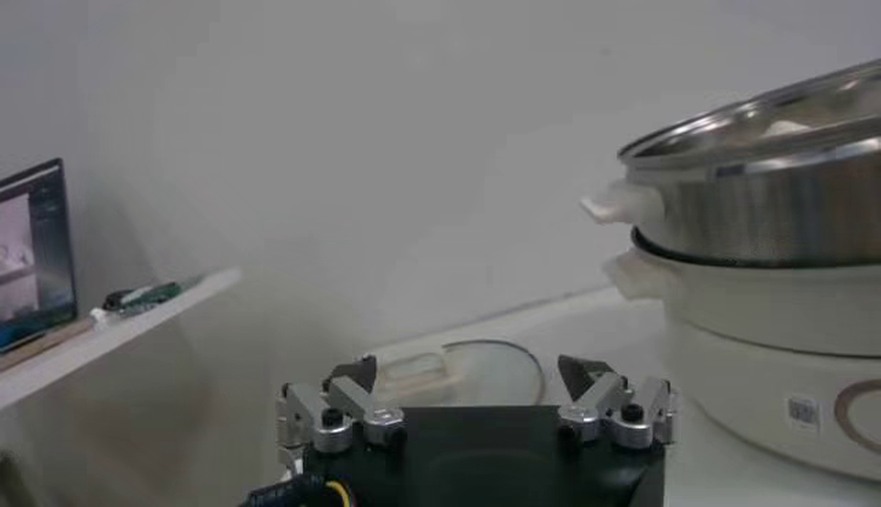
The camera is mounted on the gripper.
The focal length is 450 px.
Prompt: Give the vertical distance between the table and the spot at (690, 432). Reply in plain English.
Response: It's 0 mm up.

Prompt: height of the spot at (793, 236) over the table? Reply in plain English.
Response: It's 169 mm up.

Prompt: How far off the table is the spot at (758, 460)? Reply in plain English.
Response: It's 0 mm up.

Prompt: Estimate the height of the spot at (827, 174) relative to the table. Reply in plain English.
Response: It's 201 mm up.

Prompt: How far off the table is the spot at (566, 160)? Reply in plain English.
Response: It's 206 mm up.

